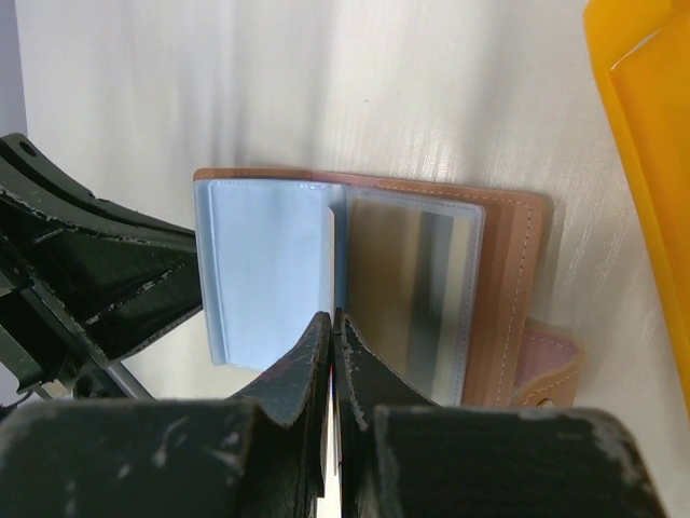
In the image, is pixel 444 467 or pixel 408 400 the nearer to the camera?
pixel 444 467

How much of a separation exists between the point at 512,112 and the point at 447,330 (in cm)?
7.1

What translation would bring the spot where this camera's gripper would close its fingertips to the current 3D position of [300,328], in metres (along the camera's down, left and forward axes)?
(0.008, 0.016, 0.035)

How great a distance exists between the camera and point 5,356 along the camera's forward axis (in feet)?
0.528

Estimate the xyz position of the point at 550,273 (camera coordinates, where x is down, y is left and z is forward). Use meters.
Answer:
(0.003, -0.062, 0.126)

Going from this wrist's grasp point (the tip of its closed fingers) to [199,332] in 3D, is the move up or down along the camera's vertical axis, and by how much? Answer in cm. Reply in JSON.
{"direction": "down", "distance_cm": 2.6}

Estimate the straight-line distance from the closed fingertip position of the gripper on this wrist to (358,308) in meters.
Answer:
0.018

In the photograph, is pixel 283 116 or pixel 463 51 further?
pixel 283 116

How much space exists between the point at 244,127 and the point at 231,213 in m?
0.057

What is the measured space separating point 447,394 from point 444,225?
57mm

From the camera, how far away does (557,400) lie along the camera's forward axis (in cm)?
12.3

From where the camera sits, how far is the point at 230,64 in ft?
0.708

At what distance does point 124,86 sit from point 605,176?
31.5 centimetres

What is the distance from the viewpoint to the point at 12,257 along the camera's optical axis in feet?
0.519

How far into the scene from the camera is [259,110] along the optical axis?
0.205 metres

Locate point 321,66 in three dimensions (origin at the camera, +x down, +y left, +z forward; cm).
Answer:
(-8.2, 1.0, 17.5)

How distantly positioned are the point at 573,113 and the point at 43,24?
0.494 m

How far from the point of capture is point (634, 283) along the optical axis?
0.112 meters

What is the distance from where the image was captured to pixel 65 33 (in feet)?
1.213

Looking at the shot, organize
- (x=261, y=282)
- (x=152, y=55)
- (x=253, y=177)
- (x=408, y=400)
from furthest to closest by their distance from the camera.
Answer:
(x=152, y=55) > (x=253, y=177) > (x=261, y=282) > (x=408, y=400)

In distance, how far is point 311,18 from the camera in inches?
6.90

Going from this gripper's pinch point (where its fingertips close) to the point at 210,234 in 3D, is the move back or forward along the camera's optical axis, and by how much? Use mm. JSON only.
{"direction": "forward", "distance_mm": 39}

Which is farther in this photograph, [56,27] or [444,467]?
[56,27]

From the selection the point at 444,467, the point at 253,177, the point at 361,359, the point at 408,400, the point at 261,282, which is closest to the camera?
the point at 444,467

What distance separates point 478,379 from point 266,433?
11.8 centimetres

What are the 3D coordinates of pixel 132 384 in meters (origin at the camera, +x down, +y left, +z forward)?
(0.106, 0.185, 0.365)

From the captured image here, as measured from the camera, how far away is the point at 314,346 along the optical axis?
10.7 centimetres
